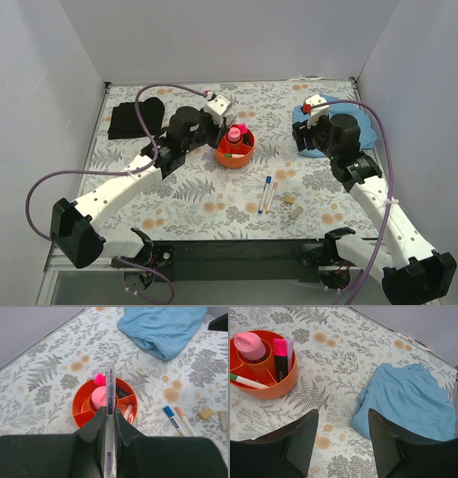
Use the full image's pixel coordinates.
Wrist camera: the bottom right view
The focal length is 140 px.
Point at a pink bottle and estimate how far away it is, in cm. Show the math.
Position in the image: (249, 344)
Opposite edges: (240, 352), (259, 337)
Size in the image = √((259 − 240)² + (352 − 337)²) = 24 px
Real size ≈ 4.2 cm
Distance from the camera = focal length × real size ÷ size in the image = 140 × 4.2 ÷ 24 = 24.5 cm
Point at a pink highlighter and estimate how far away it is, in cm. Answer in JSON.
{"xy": [280, 351], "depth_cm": 29.1}
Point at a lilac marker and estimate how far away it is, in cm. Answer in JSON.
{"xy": [289, 348], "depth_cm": 30.4}
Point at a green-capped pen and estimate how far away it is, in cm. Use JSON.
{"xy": [244, 380], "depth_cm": 28.5}
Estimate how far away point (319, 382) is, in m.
0.408
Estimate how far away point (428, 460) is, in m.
0.048
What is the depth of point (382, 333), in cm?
52.1
